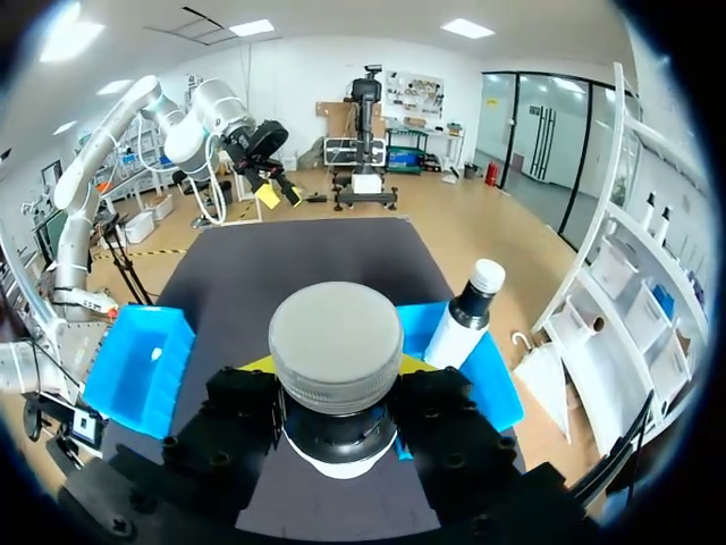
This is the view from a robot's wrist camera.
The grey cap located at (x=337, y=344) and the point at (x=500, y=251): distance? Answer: Roughly 2.43 meters
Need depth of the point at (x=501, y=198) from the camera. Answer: Roughly 3.11 meters
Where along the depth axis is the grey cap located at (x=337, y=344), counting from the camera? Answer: Roughly 0.06 meters
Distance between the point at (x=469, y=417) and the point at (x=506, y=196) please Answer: Roughly 4.15 meters
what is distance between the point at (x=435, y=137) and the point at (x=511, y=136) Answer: Roughly 1.44 meters
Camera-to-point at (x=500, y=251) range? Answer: Roughly 1.99 meters
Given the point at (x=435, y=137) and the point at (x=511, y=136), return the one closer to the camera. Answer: The point at (x=511, y=136)
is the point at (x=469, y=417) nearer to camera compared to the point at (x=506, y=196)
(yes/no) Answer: Yes
